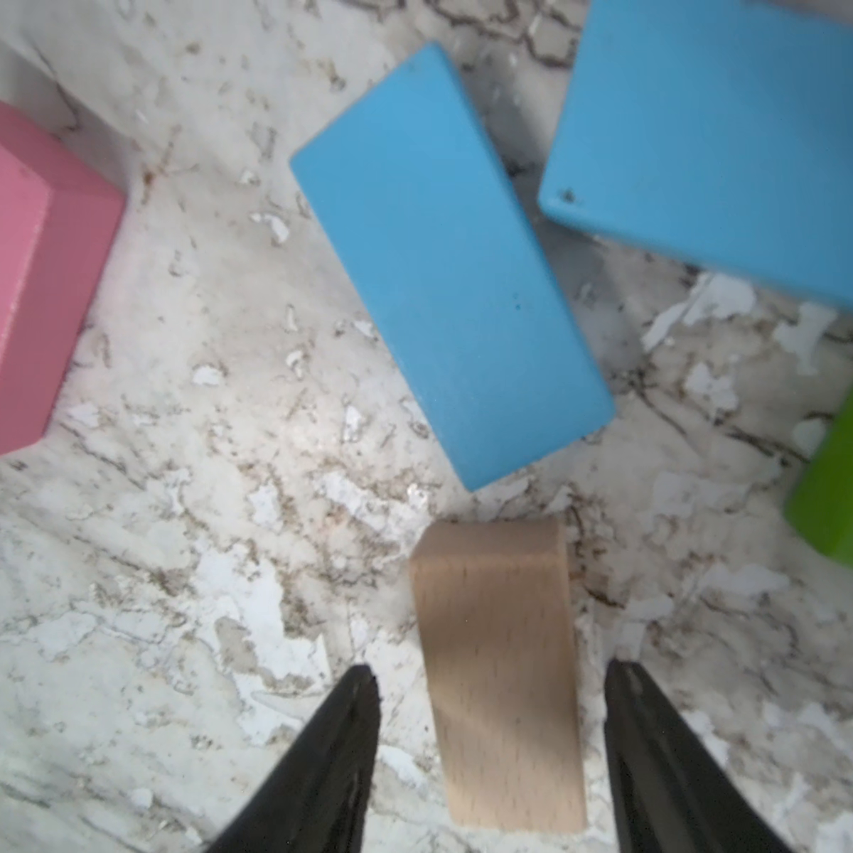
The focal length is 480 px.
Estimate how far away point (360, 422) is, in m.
0.10
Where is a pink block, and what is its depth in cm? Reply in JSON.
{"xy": [1, 217], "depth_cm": 8.2}
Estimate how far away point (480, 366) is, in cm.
7.7
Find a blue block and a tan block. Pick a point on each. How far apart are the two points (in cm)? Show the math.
Blue block: pixel (399, 173), depth ≈ 7.2 cm
Tan block: pixel (489, 573), depth ≈ 8.5 cm
Offset across the image ≈ 6.1 cm
Depth offset = 8.5 − 7.2 = 1.3 cm
Total distance = √(offset across the image² + depth offset²) = √(6.1² + 1.3²) = 6.2 cm
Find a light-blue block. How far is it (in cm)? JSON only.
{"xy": [807, 155], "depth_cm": 6.3}
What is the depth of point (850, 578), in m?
0.09
